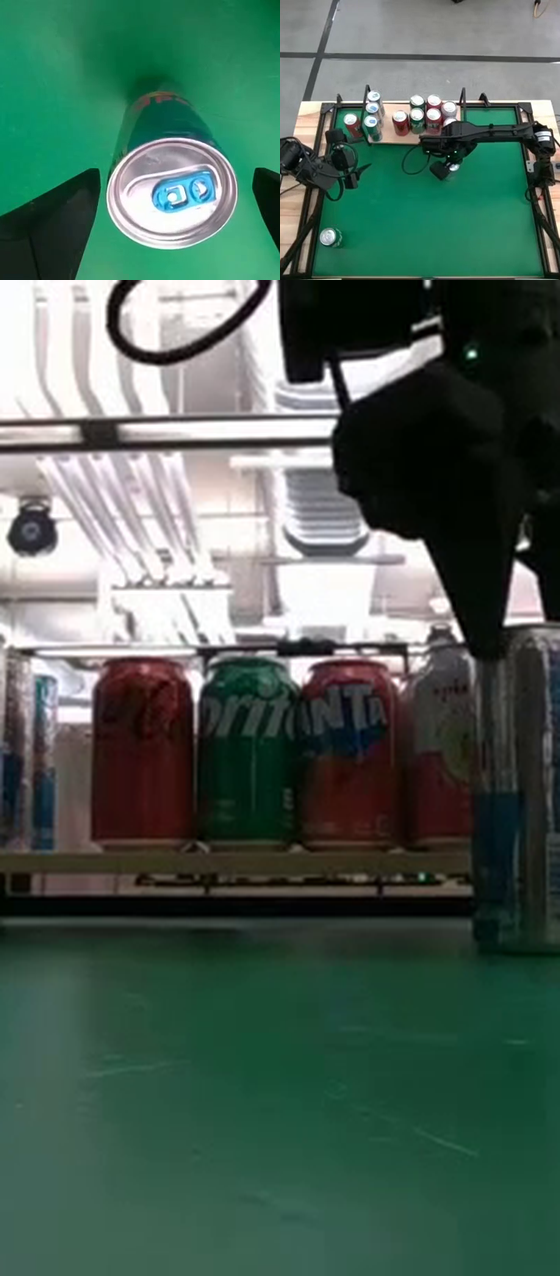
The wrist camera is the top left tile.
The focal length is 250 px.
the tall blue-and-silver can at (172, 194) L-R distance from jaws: left 0.5cm
